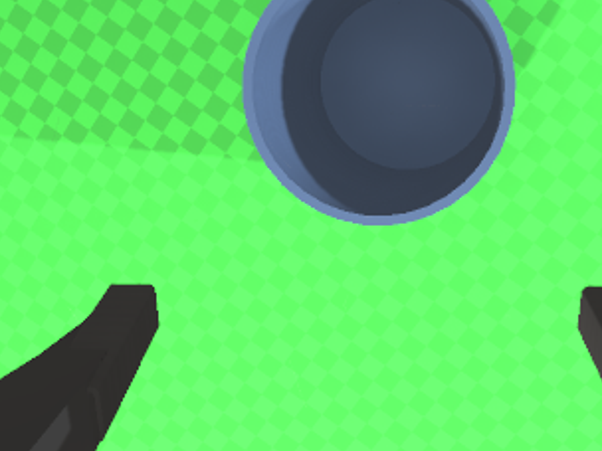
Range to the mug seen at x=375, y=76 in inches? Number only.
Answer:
13.1
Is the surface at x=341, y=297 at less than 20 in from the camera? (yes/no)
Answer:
Yes
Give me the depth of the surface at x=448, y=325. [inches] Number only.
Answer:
13.9
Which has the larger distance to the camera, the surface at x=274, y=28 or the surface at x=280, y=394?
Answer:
surface at x=280, y=394
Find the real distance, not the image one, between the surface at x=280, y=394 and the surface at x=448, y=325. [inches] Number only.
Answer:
3.4
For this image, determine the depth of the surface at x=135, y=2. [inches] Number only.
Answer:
13.9
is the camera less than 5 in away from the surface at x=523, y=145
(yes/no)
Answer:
No
